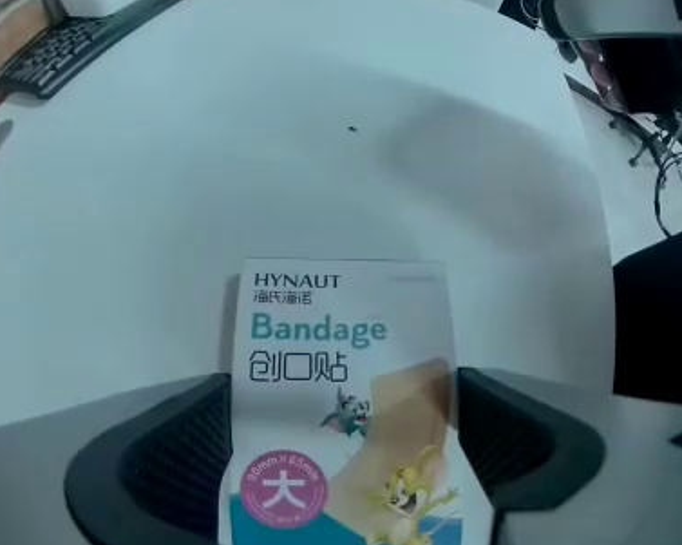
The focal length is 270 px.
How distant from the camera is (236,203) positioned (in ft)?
0.45

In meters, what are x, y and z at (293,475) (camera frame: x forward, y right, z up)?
(0.086, -0.016, -0.072)

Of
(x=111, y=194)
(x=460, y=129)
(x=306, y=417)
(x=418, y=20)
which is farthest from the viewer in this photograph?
(x=418, y=20)

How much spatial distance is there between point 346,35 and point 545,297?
0.873 ft

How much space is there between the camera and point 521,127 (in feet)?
0.60

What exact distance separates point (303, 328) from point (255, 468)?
5.7 cm

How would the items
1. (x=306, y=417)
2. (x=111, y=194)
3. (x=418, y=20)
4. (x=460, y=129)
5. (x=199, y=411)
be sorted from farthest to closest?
1. (x=418, y=20)
2. (x=460, y=129)
3. (x=111, y=194)
4. (x=306, y=417)
5. (x=199, y=411)

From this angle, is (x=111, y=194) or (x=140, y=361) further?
(x=111, y=194)

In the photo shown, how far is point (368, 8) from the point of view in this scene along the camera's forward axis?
0.725ft

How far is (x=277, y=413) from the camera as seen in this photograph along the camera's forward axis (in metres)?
0.09

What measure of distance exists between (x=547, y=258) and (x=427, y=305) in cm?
10.6

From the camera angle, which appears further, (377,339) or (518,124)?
(518,124)

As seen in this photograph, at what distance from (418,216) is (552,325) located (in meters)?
0.10

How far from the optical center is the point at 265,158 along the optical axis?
14.7 centimetres

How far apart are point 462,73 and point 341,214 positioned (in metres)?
0.19

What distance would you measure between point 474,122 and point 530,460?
0.21 metres

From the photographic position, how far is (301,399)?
95mm

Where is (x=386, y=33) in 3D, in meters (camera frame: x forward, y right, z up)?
(0.204, 0.044, 0.229)

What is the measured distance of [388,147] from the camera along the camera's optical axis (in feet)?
0.52

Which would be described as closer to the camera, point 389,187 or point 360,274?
point 360,274

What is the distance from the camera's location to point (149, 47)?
0.17 m

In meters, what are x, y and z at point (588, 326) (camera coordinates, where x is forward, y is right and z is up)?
(0.137, 0.154, -0.038)

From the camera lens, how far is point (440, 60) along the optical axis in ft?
0.65
